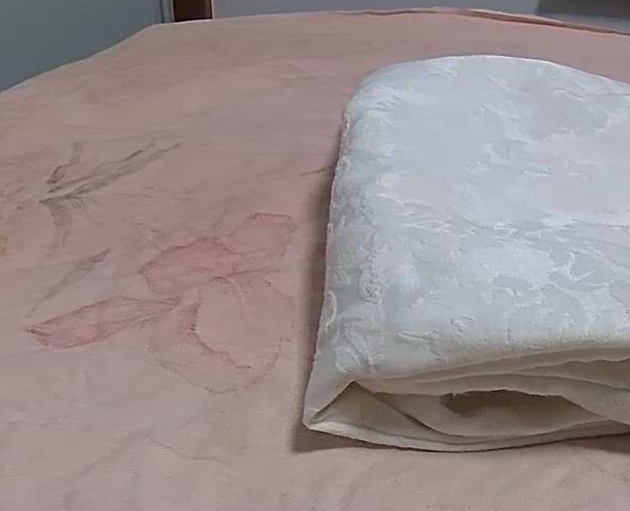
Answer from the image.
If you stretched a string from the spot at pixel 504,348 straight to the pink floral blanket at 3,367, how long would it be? It comes to 5.8 inches.
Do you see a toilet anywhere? no
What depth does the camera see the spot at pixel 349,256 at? Estimated at 7.2 inches.
